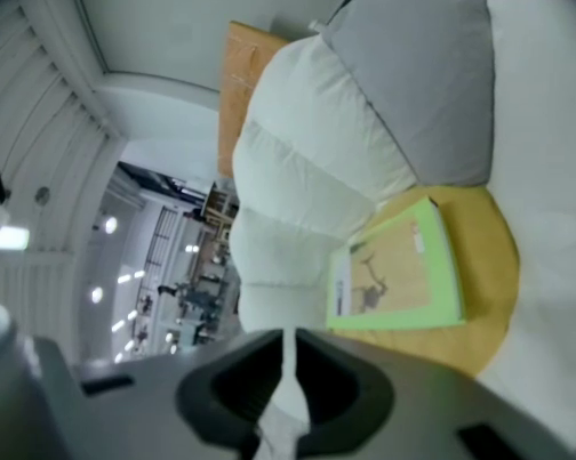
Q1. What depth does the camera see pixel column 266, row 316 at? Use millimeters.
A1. 390 millimeters

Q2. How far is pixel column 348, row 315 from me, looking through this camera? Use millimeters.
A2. 250 millimeters

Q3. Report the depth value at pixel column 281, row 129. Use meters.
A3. 0.314 meters

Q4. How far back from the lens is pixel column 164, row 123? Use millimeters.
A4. 1542 millimeters

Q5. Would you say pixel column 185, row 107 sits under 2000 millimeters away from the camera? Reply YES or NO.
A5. YES

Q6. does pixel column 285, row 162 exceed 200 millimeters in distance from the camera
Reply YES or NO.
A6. YES

